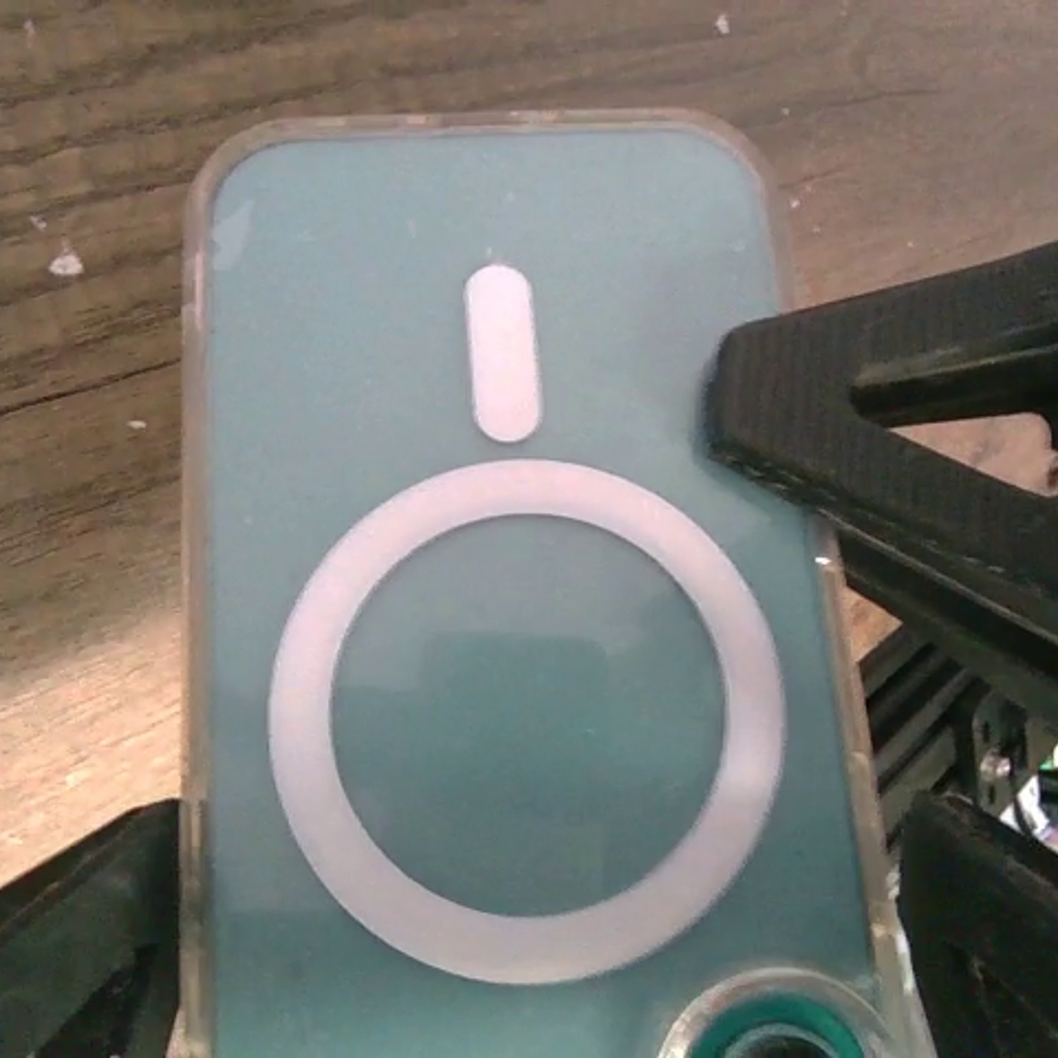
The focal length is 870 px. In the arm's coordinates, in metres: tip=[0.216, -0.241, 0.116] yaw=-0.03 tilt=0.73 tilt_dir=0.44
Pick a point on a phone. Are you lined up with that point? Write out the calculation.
Phone: at (530, 794)
Where the gripper would land, going straight down: (547, 851)
Error right in the image ≈ -0.002 m
Error up in the image ≈ 0.008 m
Image right, in the arm's axes = (cos(yaw), sin(yaw)) = (cos(-0.03), sin(-0.03)) = (1.000, -0.030)
Image up, in the arm's axes = (-sin(yaw), cos(yaw)) = (0.030, 1.000)
Move = error right × image right + error up × image up = -0.002 × (1.000, -0.030) + 0.008 × (0.030, 1.000) = (-0.002, 0.008) m
Target = tip + move = (0.216, -0.241) + (-0.002, 0.008) = (0.214, -0.233) m
Length of the move = √((-0.002)² + 0.008²) = 0.008 m
Lined up (within 0.02 m)? 0.008 < 0.02, so yes
